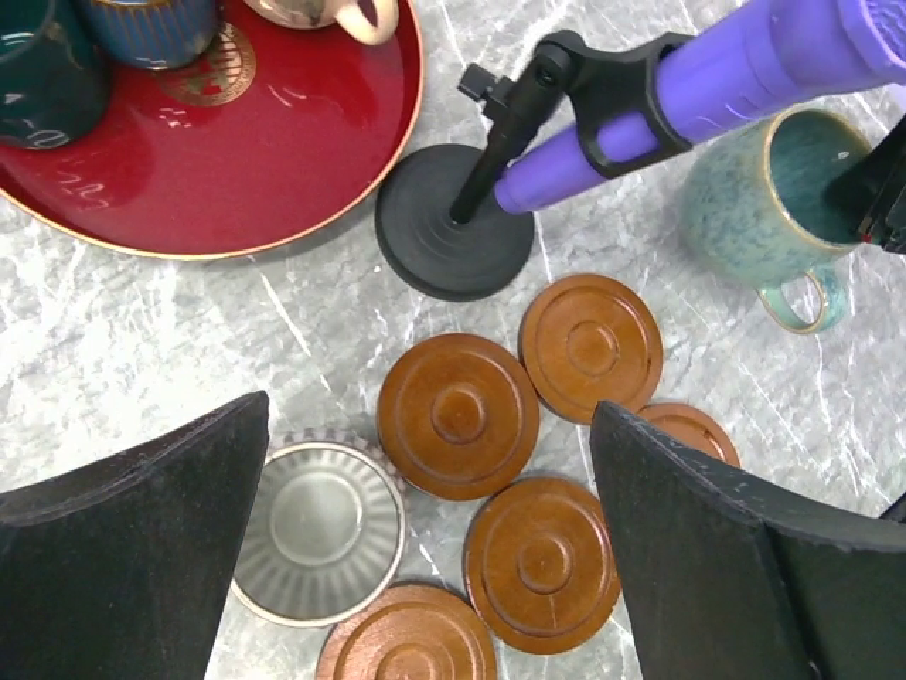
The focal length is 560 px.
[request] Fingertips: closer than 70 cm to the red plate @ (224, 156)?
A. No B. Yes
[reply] B
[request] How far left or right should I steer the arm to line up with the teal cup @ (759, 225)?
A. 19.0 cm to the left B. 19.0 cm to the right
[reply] B
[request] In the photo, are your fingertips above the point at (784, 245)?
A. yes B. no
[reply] B
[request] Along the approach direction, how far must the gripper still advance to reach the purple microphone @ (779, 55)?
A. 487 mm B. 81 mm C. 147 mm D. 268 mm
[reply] B
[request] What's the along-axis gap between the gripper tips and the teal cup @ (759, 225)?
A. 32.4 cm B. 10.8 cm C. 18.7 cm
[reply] C
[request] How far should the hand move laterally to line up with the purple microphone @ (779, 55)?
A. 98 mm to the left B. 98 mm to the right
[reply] B
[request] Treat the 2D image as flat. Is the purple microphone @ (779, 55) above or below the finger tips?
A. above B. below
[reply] A
